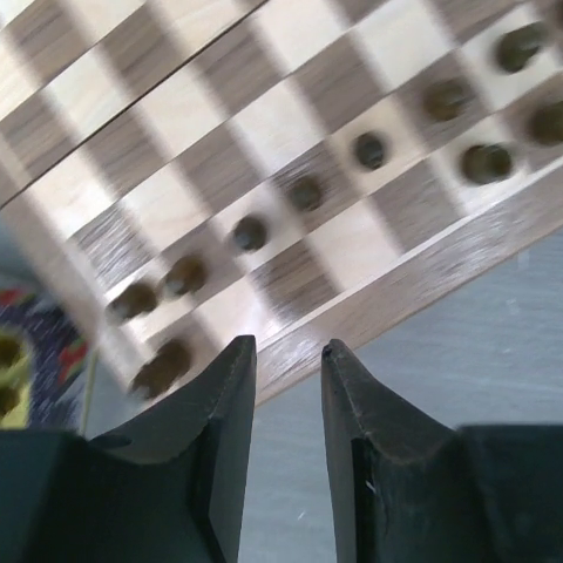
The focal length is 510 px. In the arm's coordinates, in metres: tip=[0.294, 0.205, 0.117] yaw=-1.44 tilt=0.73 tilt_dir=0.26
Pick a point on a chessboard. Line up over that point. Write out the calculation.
Chessboard: pixel (265, 167)
Going straight down, the gripper lands at: (307, 301)
Offset right in the image: about -0.017 m
Offset up in the image: about 0.059 m
Image right, in the arm's axes = (cos(yaw), sin(yaw)) = (cos(-1.44), sin(-1.44)) = (0.130, -0.991)
Image up, in the arm's axes = (-sin(yaw), cos(yaw)) = (0.991, 0.130)
Move = offset right * image right + offset up * image up = -0.017 * (0.130, -0.991) + 0.059 * (0.991, 0.130) = (0.056, 0.025) m
Goal = tip + move = (0.294, 0.205) + (0.056, 0.025) = (0.350, 0.230) m
Length of the move = sqrt(0.056^2 + 0.025^2) = 0.061 m
Lined up to begin with (within 0.02 m)? 0.061 >= 0.02, so no
